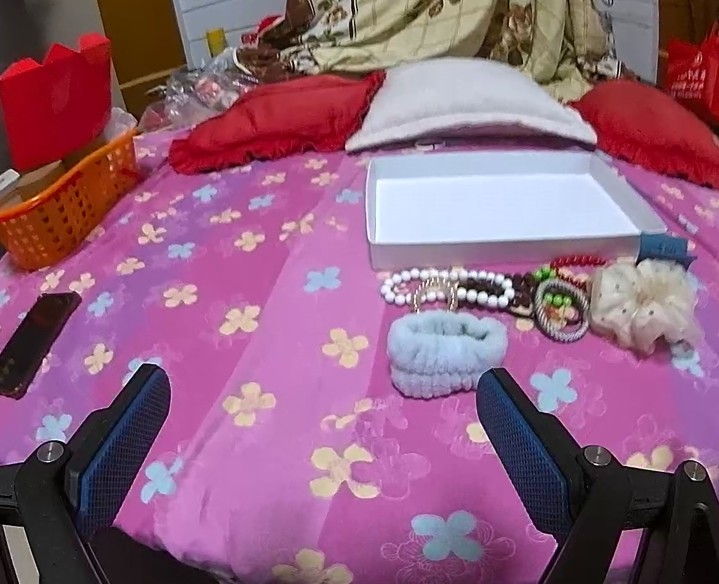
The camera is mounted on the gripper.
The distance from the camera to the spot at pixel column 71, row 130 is 0.442m.
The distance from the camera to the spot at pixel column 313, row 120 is 0.649m.
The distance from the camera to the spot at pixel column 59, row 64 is 0.364m.
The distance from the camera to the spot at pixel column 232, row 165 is 0.647m.
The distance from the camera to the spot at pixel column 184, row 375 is 0.308m.
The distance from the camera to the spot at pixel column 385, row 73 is 0.717m.
